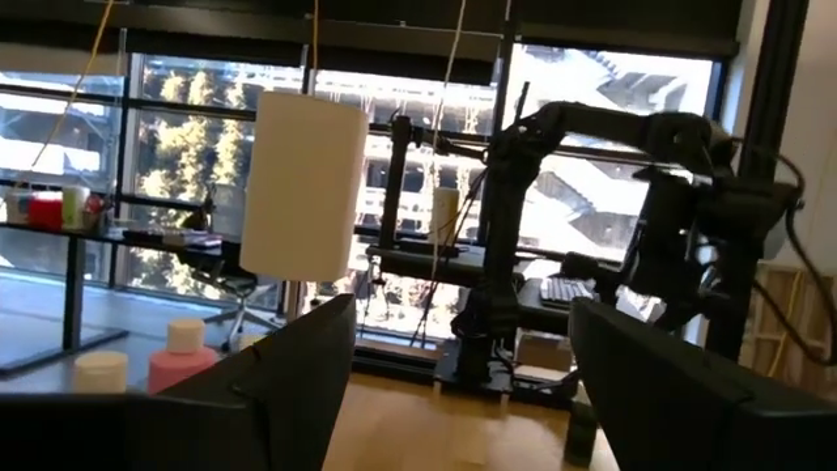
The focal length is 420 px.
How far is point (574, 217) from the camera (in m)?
3.354
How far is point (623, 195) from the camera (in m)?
3.292
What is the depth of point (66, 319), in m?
2.508
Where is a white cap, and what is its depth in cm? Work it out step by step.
Location: (185, 342)
Edge pixels: (185, 318), (185, 353)
Size in pixels = 353 − 318 = 35 px
Real size ≈ 3.0 cm
Depth = focal length × real size ÷ size in pixels = 420 × 3.0 ÷ 35 = 36.0 cm
